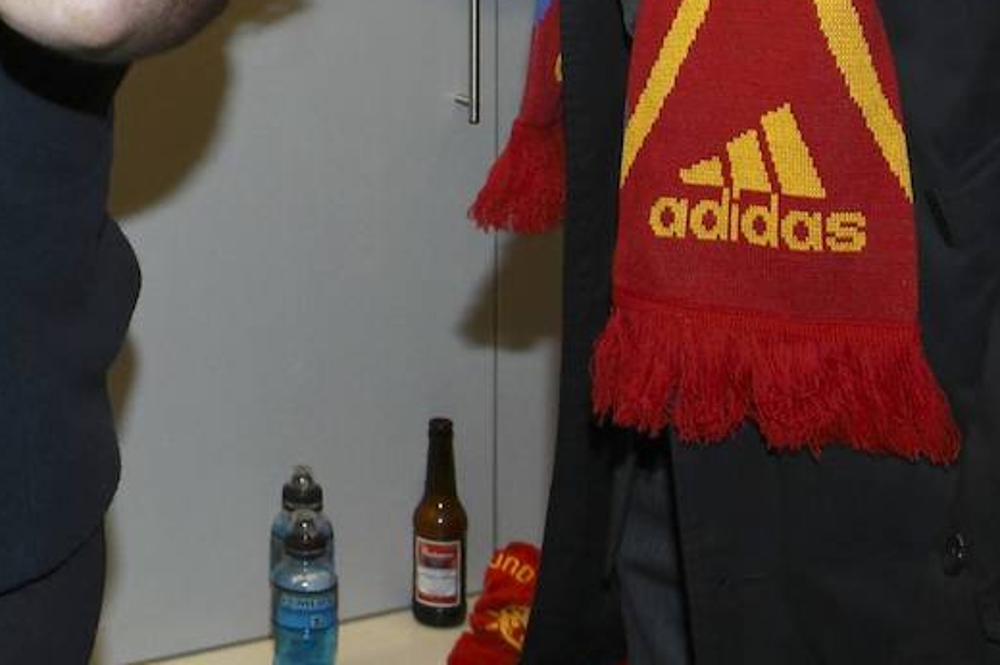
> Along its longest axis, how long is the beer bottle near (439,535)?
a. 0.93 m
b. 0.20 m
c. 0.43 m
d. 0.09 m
b
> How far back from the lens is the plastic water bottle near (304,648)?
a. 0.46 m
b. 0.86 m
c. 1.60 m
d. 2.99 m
d
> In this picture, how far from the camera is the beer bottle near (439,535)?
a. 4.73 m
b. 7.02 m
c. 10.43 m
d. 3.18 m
d
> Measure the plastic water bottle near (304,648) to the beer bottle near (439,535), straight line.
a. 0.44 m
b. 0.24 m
b
